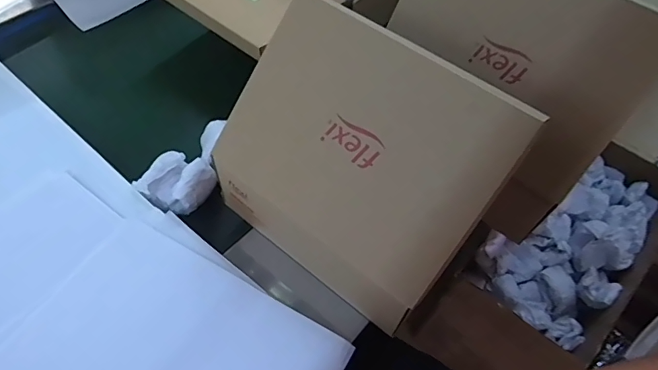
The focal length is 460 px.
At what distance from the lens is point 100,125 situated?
107.6cm

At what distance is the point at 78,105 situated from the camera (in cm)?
106.6

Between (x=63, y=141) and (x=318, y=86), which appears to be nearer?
(x=318, y=86)

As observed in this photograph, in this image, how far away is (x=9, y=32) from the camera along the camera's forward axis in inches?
40.28

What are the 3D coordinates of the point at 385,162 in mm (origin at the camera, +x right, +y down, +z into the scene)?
(67, -26, 546)

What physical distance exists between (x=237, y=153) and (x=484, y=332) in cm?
83.5

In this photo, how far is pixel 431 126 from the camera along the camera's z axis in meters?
0.513

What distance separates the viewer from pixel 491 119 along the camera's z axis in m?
0.481

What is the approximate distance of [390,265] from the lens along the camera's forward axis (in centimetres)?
55.7

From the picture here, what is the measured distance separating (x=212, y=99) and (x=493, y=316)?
2.748 ft

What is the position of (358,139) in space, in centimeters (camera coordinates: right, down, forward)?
(3.5, -5.5, 55.4)

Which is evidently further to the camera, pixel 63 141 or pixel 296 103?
pixel 63 141

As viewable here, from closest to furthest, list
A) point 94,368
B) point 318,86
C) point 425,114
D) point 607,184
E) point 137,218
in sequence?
point 425,114
point 318,86
point 94,368
point 137,218
point 607,184

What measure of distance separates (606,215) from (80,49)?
1385mm

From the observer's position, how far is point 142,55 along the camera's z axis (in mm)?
1087

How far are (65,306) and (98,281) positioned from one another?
0.053 m

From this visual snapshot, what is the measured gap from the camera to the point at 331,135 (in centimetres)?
56.8

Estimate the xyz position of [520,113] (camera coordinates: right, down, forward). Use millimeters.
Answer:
(200, -75, 479)

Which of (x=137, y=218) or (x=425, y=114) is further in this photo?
(x=137, y=218)

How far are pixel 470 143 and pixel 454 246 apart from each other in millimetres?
124

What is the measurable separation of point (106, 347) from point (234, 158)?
0.331m

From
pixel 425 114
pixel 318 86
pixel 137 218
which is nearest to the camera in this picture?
pixel 425 114

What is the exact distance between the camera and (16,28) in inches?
40.58
